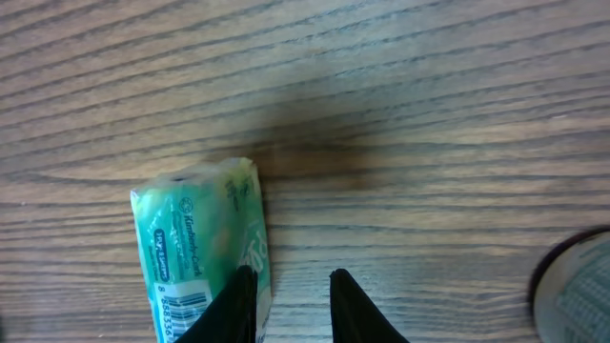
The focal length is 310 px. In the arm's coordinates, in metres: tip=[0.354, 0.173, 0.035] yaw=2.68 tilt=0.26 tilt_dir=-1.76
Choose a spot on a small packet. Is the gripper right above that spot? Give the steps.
Small packet: pixel (195, 205)
Where the gripper would land: (309, 232)
Offset right in the image ≈ -0.027 m
Offset up in the image ≈ 0.027 m
Image right, in the arm's axes = (cos(yaw), sin(yaw)) = (cos(2.68), sin(2.68)) = (-0.895, 0.445)
Image up, in the arm's axes = (-sin(yaw), cos(yaw)) = (-0.445, -0.895)
Move = offset right · image right + offset up · image up = -0.027 · (-0.895, 0.445) + 0.027 · (-0.445, -0.895) = (0.012, -0.036) m
Target = tip + move = (0.354, 0.173) + (0.012, -0.036) = (0.366, 0.137) m
Length of the move = √(0.012² + (-0.036)²) = 0.038 m
Lined up (within 0.02 m)? 0.038 ≥ 0.02, so no
